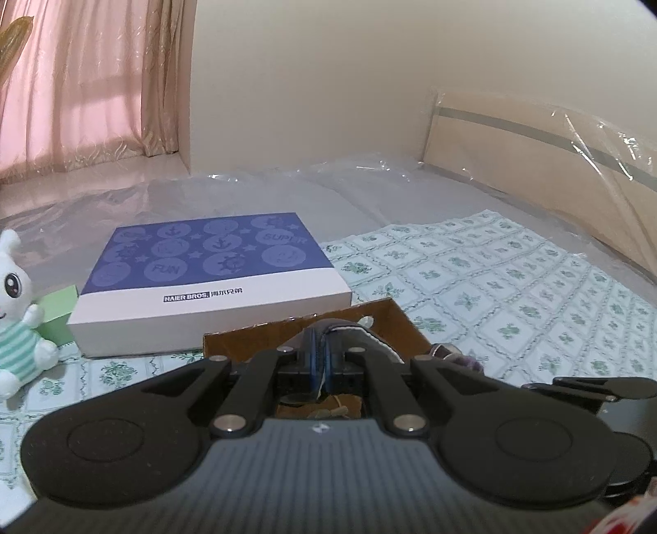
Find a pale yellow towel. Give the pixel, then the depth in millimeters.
I can't spot any pale yellow towel.
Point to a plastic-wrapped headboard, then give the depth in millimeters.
column 534, row 143, 1028 mm
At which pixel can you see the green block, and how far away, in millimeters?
column 57, row 307, 296 mm
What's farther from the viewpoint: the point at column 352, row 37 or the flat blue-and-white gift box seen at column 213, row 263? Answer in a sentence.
Of the point at column 352, row 37 and the flat blue-and-white gift box seen at column 213, row 263, the more remote from the camera is the point at column 352, row 37.
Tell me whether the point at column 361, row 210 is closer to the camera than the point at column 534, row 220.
yes
